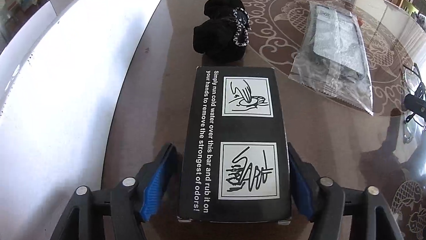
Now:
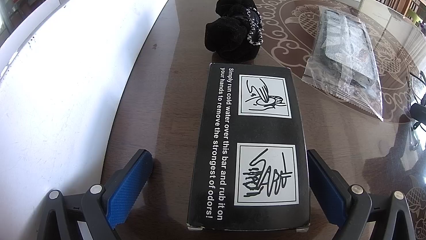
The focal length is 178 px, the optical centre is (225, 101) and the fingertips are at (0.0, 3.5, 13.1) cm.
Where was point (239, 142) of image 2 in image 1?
[222, 141]
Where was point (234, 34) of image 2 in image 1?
[220, 36]
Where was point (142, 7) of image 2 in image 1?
[132, 14]
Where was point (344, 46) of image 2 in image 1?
[333, 41]
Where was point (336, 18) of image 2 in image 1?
[326, 13]
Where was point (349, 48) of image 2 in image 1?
[338, 43]
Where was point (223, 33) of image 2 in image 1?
[209, 36]
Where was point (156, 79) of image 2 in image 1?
[150, 83]
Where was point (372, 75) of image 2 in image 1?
[362, 69]
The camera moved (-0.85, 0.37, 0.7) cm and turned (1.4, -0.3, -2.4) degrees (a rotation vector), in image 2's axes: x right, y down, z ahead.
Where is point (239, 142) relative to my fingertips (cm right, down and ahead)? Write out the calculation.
Match in image 1: (222, 141)
Lens distortion: small
Corrected for the turn = (222, 141) rotated by (-1.4, 0.3, 2.4) degrees = (221, 145)
Parallax in x = 221 - 239 = -18 px
Pixels from centre = 221 - 225 = -4 px
Depth = (focal length × move right - pixels from centre × move ahead) / parallax = (178 × (-0.85) - (-4) × 0.7) / (-18) = (-151.3 - (-2.8)) / (-18) = -148.5 / (-18) = 8.2 cm
Right of the camera = (x - centre x) × depth / focal length = (239 - 225) × 8.2 / 178 = 0.6 cm
Down from the camera = (y - centre y) × depth / focal length = (142 - 101) × 8.2 / 178 = 1.9 cm
Offset = (right, down, depth) - fingertips = (0.6, 1.9, 8.2) - (0.0, 3.5, 13.1) = (0.6, -1.6, -4.9) cm
Would the fingertips close on that exact spot? no
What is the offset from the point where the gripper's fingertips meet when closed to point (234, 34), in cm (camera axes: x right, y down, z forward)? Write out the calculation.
Match in image 1: (220, 36)
Lens distortion: too large to triangulate
Depth ≈ 13.9 cm
Right of the camera ≈ 0.8 cm
Down from the camera ≈ -5.5 cm
Offset = (right, down, depth) - fingertips = (0.8, -5.5, 13.9) - (0.0, 3.5, 13.1) = (0.8, -9.0, 0.8) cm
Would the fingertips close on that exact spot? no
